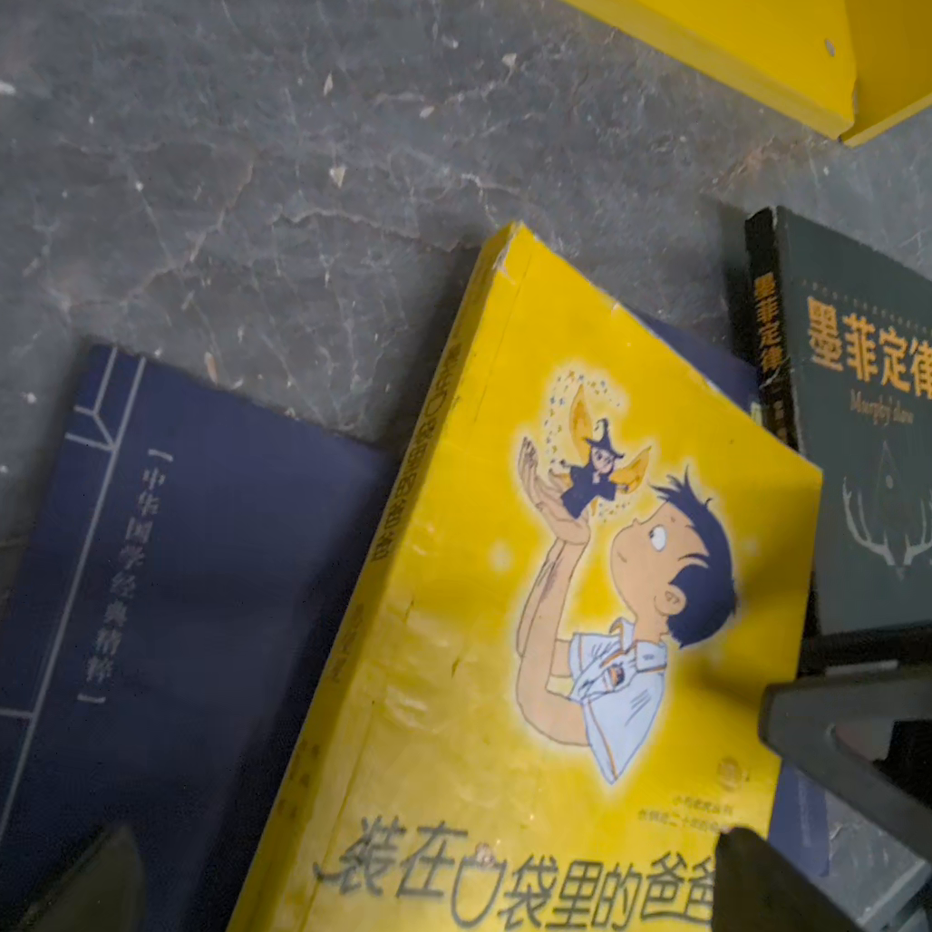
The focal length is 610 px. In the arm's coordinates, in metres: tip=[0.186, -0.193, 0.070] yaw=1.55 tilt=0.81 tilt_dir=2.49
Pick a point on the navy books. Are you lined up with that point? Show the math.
Navy books: pixel (141, 594)
Going straight down, the gripper lands at: (318, 808)
Error right in the picture: about -0.034 m
Error up in the picture: about 0.040 m
Picture right, in the arm's axes = (cos(yaw), sin(yaw)) = (cos(1.55), sin(1.55)) = (0.021, 1.000)
Picture up, in the arm's axes = (-sin(yaw), cos(yaw)) = (-1.000, 0.021)
Move = error right * picture right + error up * picture up = -0.034 * (0.021, 1.000) + 0.040 * (-1.000, 0.021) = (-0.041, -0.033) m
Goal = tip + move = (0.186, -0.193) + (-0.041, -0.033) = (0.145, -0.226) m
Distance to move = sqrt((-0.041)^2 + (-0.033)^2) = 0.053 m
Lined up (within 0.02 m)? 0.053 >= 0.02, so no
